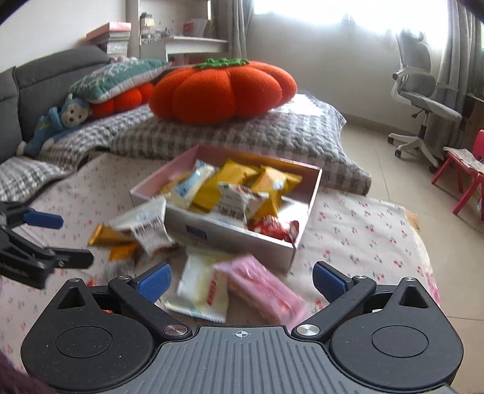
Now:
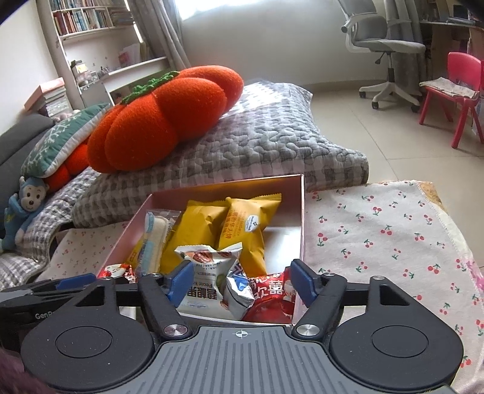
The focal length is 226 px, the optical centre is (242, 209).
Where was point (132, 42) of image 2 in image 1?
[201, 17]
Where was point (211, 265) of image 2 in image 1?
[246, 197]
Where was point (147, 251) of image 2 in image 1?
[191, 179]
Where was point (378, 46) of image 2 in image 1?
[419, 102]
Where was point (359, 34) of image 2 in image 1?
[407, 85]
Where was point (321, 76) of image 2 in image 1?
[359, 111]
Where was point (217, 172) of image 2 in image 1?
[258, 147]
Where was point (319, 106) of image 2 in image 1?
[349, 135]
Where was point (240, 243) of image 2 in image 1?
[267, 193]
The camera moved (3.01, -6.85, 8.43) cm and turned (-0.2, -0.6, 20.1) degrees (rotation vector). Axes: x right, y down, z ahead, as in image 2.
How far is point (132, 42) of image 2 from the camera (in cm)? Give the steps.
Same point in image 1: (201, 17)
Lens distortion: too large to triangulate
Depth ≈ 160.7 cm
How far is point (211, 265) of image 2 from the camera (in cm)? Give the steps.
Same point in image 1: (246, 197)
Lens distortion: small
Corrected for the turn = (246, 197) rotated by (0.2, 0.6, -20.1) degrees = (244, 195)
Shift in y = 195 − 265 = -70 px
Pixels from centre = 195 − 209 = -14 px
Depth = (focal length × move down − pixels from centre × move ahead) ÷ shift = (226 × (-6.85) − (-14) × 8.43) ÷ (-70) = (-1548.1 − (-118.02)) ÷ (-70) = -1430.08 ÷ (-70) = 20.4 cm
